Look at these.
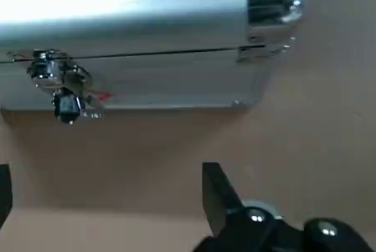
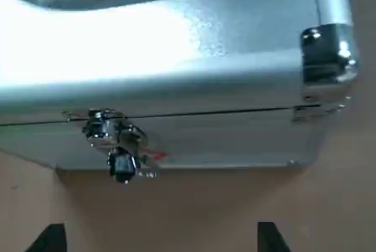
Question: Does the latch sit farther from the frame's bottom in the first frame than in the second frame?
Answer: Yes.

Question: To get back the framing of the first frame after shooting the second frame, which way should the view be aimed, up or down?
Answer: Down.

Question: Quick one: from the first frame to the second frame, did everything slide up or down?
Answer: Down.

